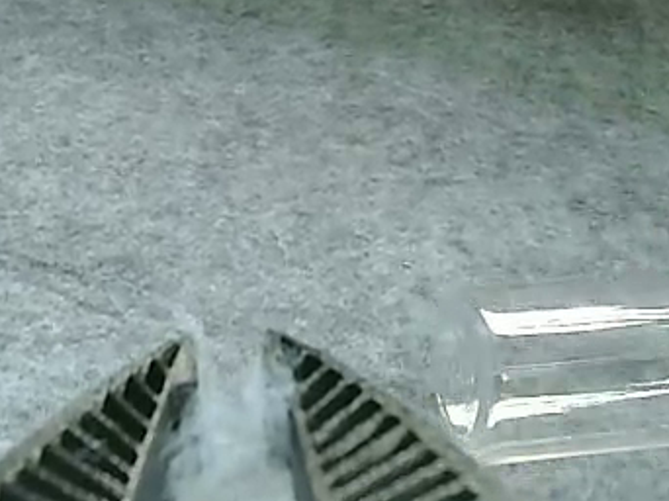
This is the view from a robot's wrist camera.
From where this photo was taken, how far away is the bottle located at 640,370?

24.6 cm.

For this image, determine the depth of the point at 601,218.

28.3 cm.

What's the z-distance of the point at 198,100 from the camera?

29.8 cm.

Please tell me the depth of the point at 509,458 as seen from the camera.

22.4 cm.

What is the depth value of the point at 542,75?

32.8 cm.

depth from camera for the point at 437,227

27.1 cm.

